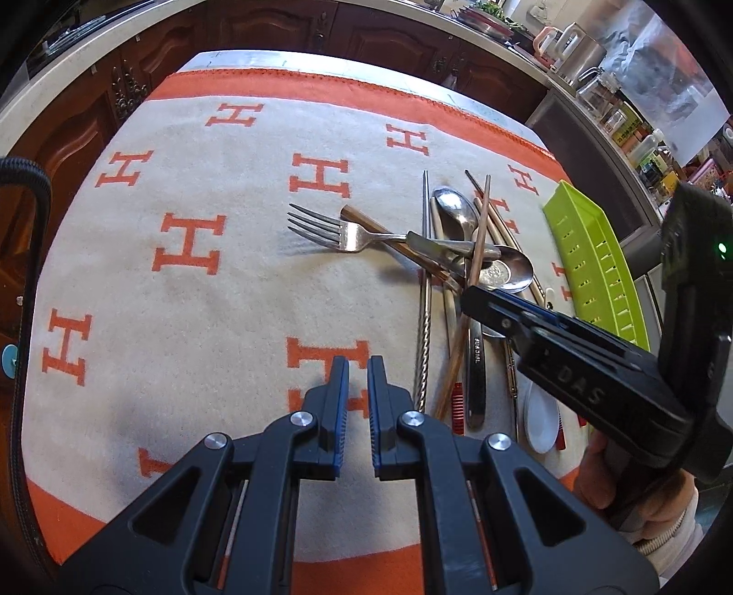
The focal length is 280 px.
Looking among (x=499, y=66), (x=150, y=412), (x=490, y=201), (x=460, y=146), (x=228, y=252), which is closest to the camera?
(x=150, y=412)

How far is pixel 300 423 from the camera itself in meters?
0.076

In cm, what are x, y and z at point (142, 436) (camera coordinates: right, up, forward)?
(-11.6, -8.0, 10.1)

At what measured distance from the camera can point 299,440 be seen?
0.072 metres

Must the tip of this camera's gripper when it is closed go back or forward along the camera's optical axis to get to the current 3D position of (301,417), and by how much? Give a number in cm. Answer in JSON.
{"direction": "back", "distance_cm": 5.1}

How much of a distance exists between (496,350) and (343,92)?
1.045 ft

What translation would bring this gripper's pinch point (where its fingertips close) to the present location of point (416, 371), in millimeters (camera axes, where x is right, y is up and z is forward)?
(35, -16, 30)

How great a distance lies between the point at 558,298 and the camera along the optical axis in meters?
0.229

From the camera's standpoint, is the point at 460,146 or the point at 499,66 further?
the point at 499,66

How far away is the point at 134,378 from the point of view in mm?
112

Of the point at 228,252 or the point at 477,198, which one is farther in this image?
the point at 477,198

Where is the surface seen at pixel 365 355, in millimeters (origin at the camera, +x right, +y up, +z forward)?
(4, -39, 157)

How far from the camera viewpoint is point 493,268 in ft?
0.664

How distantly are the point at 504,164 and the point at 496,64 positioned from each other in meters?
0.686

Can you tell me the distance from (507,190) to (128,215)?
1.211 feet

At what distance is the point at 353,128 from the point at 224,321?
21.6 centimetres

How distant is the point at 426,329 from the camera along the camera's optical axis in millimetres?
169

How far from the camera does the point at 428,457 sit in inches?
2.48

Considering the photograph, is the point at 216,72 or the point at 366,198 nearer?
the point at 366,198

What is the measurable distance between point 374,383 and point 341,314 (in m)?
0.068

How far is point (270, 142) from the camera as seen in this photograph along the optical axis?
0.210 meters

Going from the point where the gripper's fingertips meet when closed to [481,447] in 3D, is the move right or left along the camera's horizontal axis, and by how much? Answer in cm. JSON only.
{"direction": "right", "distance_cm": 3.7}

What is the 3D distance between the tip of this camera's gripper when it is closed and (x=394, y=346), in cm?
4.0

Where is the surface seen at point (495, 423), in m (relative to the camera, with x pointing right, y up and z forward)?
(0.092, -0.092, 0.158)

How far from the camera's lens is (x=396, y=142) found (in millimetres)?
254

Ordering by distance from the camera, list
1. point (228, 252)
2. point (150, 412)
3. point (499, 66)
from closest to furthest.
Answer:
point (150, 412), point (228, 252), point (499, 66)

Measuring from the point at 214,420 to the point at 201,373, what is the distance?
0.026 meters
